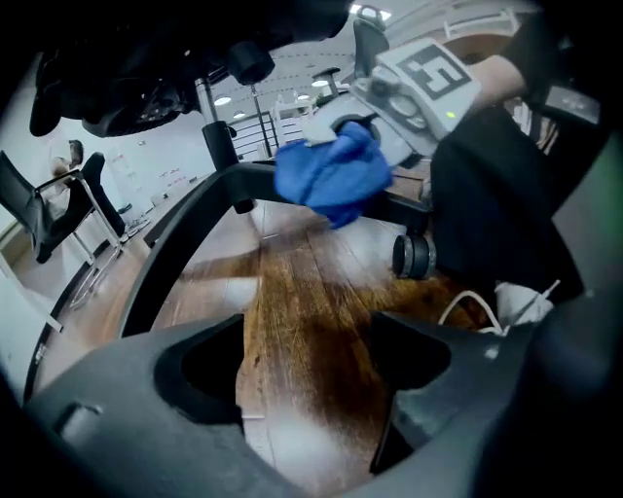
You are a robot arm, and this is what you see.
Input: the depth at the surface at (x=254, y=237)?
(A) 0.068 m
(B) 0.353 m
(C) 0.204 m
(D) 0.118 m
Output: B
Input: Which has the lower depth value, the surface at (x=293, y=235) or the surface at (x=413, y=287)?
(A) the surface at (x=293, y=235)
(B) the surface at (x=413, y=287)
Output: B
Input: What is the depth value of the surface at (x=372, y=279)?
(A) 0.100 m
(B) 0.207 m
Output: B
